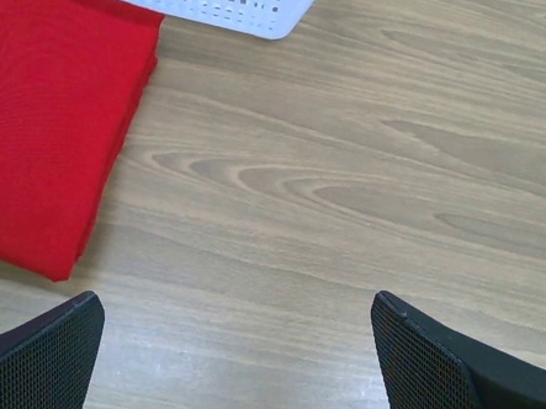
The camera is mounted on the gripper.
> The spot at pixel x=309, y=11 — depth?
Close to 43.5 centimetres.
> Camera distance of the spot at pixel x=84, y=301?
Roughly 13.3 centimetres from the viewpoint.
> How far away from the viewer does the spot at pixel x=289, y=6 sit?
The camera is 35.7 centimetres from the spot at pixel x=289, y=6.
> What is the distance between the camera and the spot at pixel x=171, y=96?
I'd say 37.4 centimetres.
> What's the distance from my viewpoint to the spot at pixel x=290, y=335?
The camera is 31.2 centimetres from the spot at pixel x=290, y=335.
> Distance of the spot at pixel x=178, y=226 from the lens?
It's roughly 33.1 centimetres from the lens.
